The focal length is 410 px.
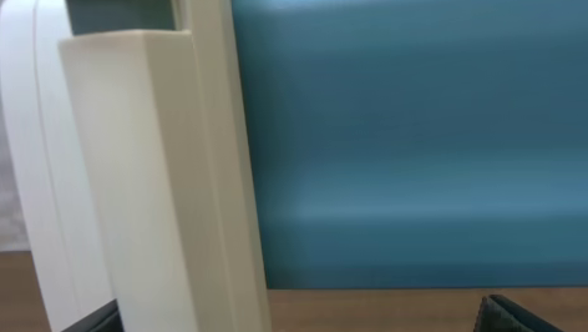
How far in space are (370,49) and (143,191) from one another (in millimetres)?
52

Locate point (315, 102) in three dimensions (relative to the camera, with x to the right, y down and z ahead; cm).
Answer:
(0.5, -1.4, 8.8)

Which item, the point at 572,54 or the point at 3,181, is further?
the point at 3,181

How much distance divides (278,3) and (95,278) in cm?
8.0

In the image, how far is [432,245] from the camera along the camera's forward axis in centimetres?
9.1

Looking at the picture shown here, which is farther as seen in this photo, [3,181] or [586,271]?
[3,181]

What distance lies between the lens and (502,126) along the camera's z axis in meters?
0.085

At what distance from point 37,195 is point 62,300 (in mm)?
28

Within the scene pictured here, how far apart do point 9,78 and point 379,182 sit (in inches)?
3.44

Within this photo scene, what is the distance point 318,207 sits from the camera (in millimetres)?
94

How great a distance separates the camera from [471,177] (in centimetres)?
8.8

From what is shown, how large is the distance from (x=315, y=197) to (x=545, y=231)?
2.02 inches

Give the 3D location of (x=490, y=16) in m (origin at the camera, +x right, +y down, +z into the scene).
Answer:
(0.039, -0.029, 0.079)

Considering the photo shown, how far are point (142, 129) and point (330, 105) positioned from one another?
0.135 feet

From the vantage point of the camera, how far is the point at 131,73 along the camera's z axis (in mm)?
60

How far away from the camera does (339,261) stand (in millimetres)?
95

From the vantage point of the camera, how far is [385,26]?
8.2cm

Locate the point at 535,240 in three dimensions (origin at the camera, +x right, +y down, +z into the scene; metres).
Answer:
(0.054, 0.017, 0.088)

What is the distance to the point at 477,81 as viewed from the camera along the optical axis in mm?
83

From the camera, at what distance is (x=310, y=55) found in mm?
86
